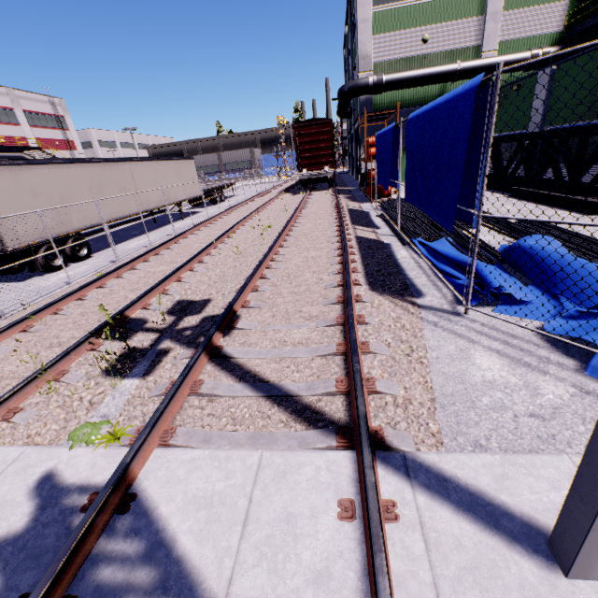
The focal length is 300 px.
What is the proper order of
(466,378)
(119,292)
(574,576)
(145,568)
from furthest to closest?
(119,292) → (466,378) → (145,568) → (574,576)

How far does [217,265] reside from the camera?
852 cm

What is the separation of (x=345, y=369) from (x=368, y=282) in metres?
2.69

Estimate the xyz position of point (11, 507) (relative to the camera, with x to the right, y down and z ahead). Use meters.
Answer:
(-2.42, 1.76, 2.52)

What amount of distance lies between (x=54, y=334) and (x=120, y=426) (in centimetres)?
338

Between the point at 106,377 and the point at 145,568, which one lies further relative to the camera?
the point at 106,377

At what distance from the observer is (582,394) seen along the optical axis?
3.08m

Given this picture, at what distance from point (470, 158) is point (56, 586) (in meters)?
6.30

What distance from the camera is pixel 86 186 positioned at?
13164 mm

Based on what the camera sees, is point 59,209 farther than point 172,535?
Yes

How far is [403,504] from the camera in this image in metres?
2.19

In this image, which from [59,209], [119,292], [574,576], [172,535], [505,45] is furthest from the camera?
[505,45]

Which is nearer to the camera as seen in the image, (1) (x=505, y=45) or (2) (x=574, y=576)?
(2) (x=574, y=576)

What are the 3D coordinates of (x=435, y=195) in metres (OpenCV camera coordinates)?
(2.44, -1.84, 5.32)

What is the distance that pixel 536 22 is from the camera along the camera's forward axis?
19.0 meters

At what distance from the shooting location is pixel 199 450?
9.25 ft

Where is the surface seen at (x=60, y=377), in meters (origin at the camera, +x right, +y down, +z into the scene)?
(-3.30, 1.09, 4.13)

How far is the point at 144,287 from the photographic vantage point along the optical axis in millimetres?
7277

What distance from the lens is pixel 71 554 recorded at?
202cm

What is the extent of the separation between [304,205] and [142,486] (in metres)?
16.4

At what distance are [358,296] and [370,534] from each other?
12.4 feet

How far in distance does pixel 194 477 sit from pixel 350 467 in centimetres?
134

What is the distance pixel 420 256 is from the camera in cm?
750
